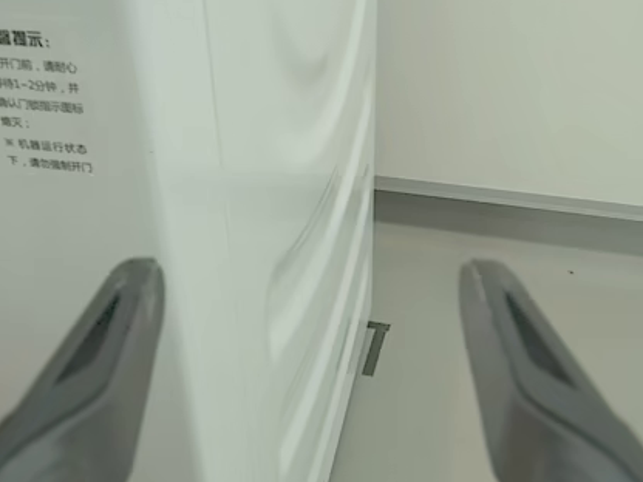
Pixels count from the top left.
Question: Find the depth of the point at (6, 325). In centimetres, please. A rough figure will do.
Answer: 28 centimetres

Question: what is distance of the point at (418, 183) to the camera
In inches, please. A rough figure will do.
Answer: 36 inches

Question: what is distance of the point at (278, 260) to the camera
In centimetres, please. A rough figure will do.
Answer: 39 centimetres

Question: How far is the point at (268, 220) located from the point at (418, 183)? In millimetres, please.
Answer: 572 millimetres

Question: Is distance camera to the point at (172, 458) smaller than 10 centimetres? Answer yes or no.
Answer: no

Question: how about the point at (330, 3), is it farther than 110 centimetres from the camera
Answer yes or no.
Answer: no

